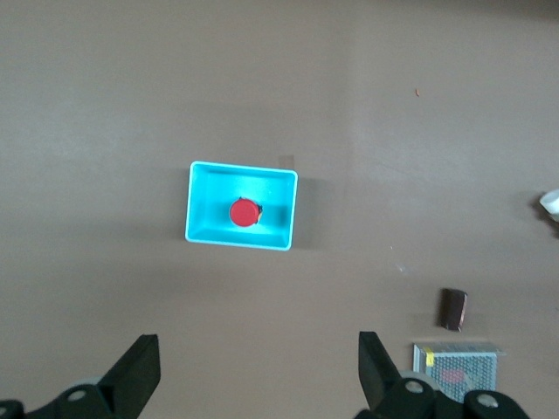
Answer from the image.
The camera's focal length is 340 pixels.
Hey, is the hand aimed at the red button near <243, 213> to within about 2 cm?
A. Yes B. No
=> B
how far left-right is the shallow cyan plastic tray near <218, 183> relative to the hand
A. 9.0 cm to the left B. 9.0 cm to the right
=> A
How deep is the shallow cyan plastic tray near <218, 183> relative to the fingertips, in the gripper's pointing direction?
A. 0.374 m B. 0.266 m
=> A
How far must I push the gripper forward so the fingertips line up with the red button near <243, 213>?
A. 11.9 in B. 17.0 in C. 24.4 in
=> A
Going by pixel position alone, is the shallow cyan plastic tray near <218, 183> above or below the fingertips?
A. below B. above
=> B
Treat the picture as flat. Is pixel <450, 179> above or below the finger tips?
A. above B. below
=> A
